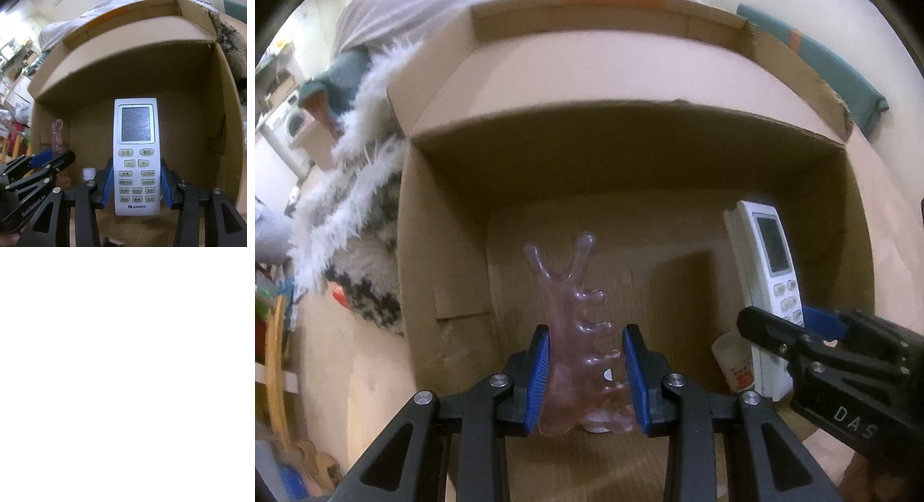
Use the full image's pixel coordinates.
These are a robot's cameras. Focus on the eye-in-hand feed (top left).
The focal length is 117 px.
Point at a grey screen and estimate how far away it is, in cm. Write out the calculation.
Pixel: (136, 124)
Opposite edges: (121, 124), (150, 123)
Size in the image = sqrt((150 - 121)**2 + (124 - 123)**2) = 29 px
Physical size ~ 2.7 cm
Depth = focal length * physical size / size in the image = 117 * 2.7 / 29 = 10.9 cm
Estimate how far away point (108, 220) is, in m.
0.16
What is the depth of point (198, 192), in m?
0.07
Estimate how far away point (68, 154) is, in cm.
13.6
